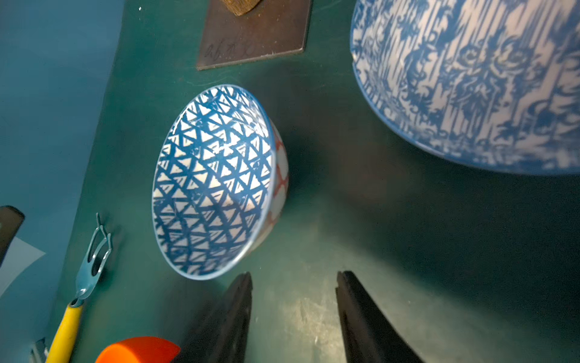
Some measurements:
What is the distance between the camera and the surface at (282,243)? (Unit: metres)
0.166
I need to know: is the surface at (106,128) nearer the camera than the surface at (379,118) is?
No.
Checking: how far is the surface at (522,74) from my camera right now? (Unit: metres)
0.105
